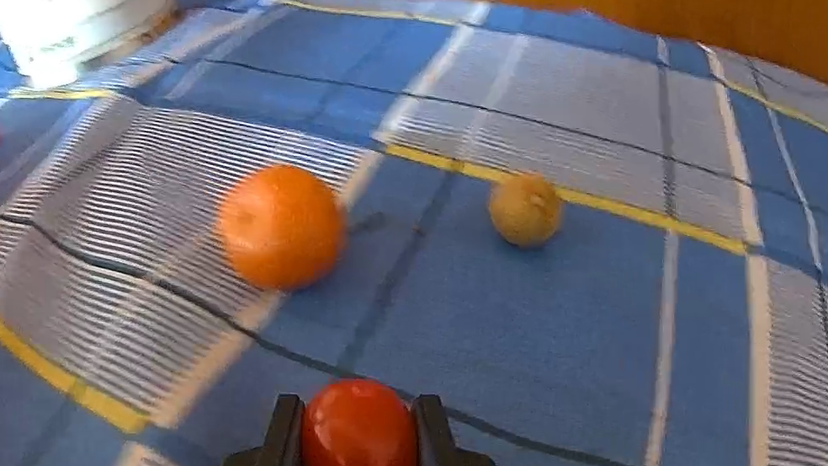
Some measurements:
> Should a rope on the orange at [282, 227] be pulled rightwards to centre it in the frame?
yes
> One person says the small tan fruit at [526, 211] is left of the orange at [282, 227] in the camera view; another says right. Which word did the mistaken person use: right or left?
left
